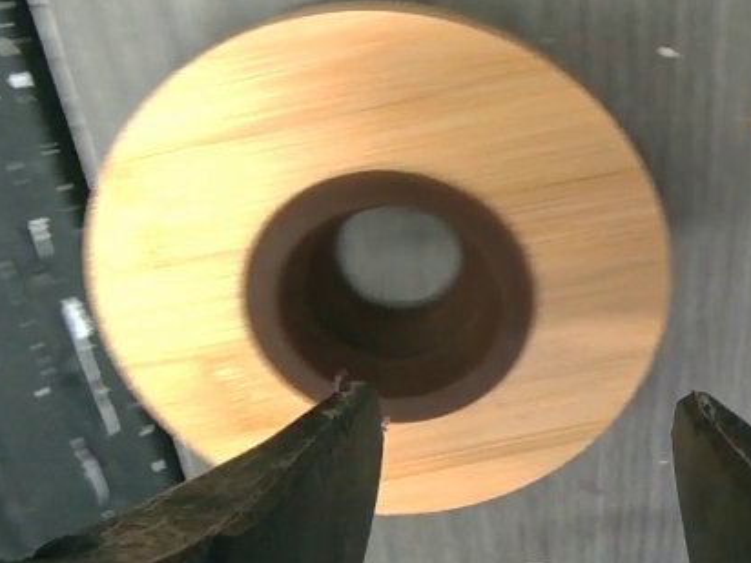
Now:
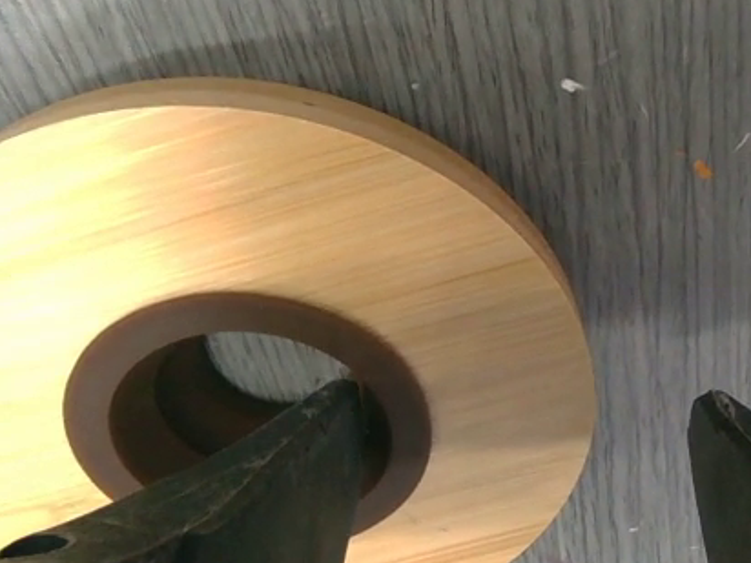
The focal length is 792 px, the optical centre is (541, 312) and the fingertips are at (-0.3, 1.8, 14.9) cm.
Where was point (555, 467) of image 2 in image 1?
[625, 364]
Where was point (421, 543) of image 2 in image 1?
[502, 430]
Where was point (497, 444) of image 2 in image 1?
[583, 336]
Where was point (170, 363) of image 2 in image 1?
[325, 242]
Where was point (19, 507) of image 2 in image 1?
[180, 356]
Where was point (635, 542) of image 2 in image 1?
[664, 475]
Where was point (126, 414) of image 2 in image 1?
[287, 278]
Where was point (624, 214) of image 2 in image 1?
[695, 163]
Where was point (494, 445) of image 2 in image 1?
[580, 337]
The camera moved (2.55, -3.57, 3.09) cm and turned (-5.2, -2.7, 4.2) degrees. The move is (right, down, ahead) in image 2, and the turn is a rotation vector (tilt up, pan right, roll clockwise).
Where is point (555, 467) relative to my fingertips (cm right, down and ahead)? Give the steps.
Match in image 1: (625, 364)
Lens distortion: small
Corrected for the turn = (625, 364) rotated by (5.2, 2.7, -4.2) degrees = (664, 284)
Disparity in y = 284 - 467 = -183 px
Pixels from centre = 284 - 312 = -28 px
Depth = (focal length * move down - pixels from centre * move ahead) / disparity = (792 * (-3.57) - (-28) * 3.09) / (-183) = (-2827.44 - (-86.52)) / (-183) = -2740.92 / (-183) = 15.0 cm
Right of the camera = (x - centre x) * depth / focal length = (555 - 541) * 15.0 / 792 = 0.3 cm
Down from the camera = (y - centre y) * depth / focal length = (467 - 312) * 15.0 / 792 = 2.9 cm
From the fingertips = (right, down, depth) - fingertips = (0.3, 2.9, 15.0) - (-0.3, 1.8, 14.9) = (0.6, 1.1, 0.1) cm
Between the fingers? yes
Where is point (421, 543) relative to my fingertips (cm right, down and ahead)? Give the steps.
Match in image 1: (502, 430)
Lens distortion: small
Corrected for the turn = (502, 430) rotated by (5.2, 2.7, -4.2) degrees = (546, 358)
Disparity in y = 358 - 543 = -185 px
Pixels from centre = 358 - 312 = 46 px
Depth = (focal length * move down - pixels from centre * move ahead) / disparity = (792 * (-3.57) - 46 * 3.09) / (-185) = (-2827.44 - 142.14) / (-185) = -2969.58 / (-185) = 16.1 cm
Right of the camera = (x - centre x) * depth / focal length = (421 - 541) * 16.1 / 792 = -2.4 cm
Down from the camera = (y - centre y) * depth / focal length = (543 - 312) * 16.1 / 792 = 4.7 cm
From the fingertips = (right, down, depth) - fingertips = (-2.4, 4.7, 16.1) - (-0.3, 1.8, 14.9) = (-2.1, 2.9, 1.2) cm
Between the fingers? no
